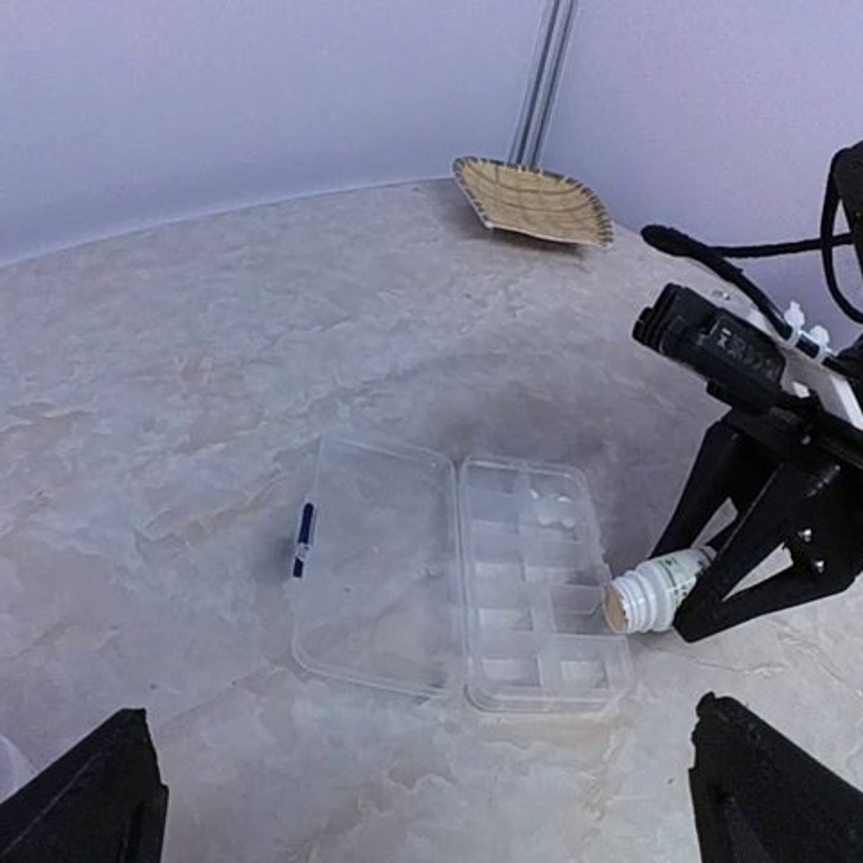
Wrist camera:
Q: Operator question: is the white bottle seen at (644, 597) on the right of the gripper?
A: Yes.
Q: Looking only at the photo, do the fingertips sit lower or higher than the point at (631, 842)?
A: Higher.
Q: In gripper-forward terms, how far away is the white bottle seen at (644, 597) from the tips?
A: 11.5 cm.
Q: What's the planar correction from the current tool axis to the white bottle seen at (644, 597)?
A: Right by 8.7 cm and down by 7.1 cm.
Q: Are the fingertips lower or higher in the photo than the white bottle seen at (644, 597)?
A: Lower.
